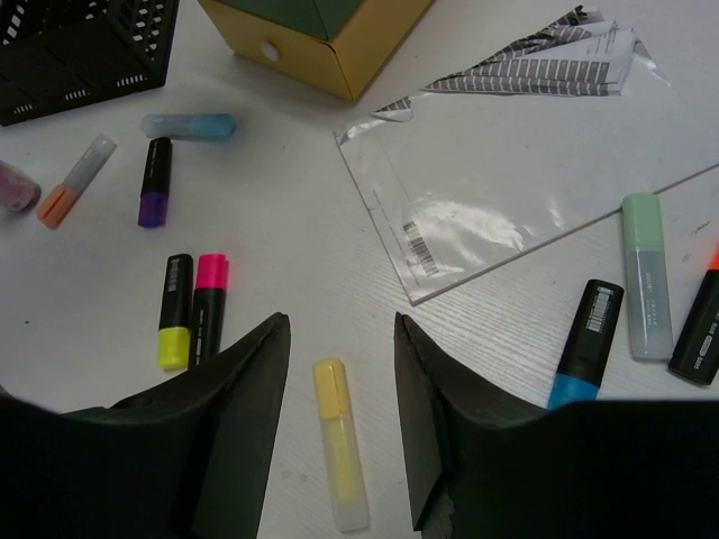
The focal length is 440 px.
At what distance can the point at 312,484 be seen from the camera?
32.1cm

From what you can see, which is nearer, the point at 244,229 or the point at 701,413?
the point at 701,413

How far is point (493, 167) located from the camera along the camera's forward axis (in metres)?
0.363

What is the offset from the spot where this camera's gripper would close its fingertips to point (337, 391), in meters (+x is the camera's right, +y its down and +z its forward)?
(-0.010, 0.069, 0.176)

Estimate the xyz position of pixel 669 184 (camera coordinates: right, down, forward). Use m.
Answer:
(0.230, -0.068, 0.324)

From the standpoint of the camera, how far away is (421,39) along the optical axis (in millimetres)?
436

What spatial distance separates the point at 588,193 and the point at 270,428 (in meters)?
0.314

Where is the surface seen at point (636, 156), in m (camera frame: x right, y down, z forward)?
(0.213, -0.092, 0.336)

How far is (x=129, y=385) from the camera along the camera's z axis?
0.390m

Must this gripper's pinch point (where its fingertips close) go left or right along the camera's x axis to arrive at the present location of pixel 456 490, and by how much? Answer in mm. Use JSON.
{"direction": "right", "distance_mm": 20}

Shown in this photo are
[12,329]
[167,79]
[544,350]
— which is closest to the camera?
[544,350]

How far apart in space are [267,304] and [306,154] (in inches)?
5.99

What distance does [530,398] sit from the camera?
11.89 inches

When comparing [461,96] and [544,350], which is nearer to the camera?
[544,350]

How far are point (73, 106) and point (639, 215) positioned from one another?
2.061 ft

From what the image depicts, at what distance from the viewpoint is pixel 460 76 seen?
0.393 meters

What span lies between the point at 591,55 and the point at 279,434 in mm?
390

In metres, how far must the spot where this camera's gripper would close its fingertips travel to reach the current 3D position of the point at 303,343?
0.218

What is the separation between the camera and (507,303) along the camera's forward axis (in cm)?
32.8

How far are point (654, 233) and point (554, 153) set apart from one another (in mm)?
98

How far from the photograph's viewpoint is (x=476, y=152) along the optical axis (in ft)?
1.218

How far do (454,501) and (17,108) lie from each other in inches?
27.54

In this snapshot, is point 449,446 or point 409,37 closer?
point 449,446

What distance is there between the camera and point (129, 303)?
422mm

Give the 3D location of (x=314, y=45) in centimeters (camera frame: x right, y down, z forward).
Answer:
(-4.0, -20.0, 37.9)

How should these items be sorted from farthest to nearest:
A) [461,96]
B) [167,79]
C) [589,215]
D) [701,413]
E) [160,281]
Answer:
[167,79]
[160,281]
[461,96]
[589,215]
[701,413]

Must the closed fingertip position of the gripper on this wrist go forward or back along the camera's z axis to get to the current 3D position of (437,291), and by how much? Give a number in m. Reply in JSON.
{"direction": "forward", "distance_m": 0.193}
